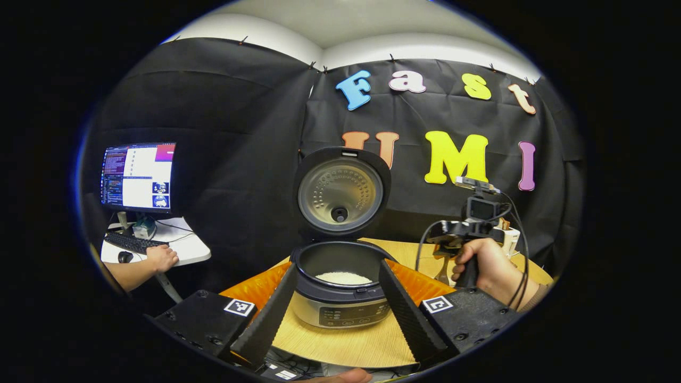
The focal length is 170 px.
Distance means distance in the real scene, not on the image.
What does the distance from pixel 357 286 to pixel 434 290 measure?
159 mm

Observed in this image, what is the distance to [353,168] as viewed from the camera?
1.136ft

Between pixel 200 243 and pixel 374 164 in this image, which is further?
pixel 200 243

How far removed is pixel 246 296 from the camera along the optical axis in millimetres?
75

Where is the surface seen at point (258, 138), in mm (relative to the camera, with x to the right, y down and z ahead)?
(-438, -337, 802)

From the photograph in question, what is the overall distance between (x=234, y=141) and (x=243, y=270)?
2.703 feet

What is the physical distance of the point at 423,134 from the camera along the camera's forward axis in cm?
71.3

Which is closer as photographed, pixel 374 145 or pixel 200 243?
pixel 200 243

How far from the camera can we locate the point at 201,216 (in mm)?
636

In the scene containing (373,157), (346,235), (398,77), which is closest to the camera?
(373,157)

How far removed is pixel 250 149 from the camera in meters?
0.779

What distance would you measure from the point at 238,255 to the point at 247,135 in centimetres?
75.0

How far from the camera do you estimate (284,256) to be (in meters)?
0.971

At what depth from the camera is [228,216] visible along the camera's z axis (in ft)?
2.406

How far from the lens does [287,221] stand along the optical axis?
3.185 feet

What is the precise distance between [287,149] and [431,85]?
3.118 feet

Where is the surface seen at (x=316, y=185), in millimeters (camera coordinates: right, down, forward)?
(-48, -18, 348)

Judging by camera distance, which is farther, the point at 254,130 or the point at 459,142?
the point at 254,130

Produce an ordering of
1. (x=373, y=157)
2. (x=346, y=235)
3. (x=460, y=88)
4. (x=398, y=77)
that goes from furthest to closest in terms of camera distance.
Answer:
(x=398, y=77), (x=460, y=88), (x=346, y=235), (x=373, y=157)

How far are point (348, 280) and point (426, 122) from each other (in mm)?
834

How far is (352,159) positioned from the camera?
1.083 feet

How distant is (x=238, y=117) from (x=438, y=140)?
1.016 metres

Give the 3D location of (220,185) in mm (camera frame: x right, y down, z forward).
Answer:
(-596, -41, 696)
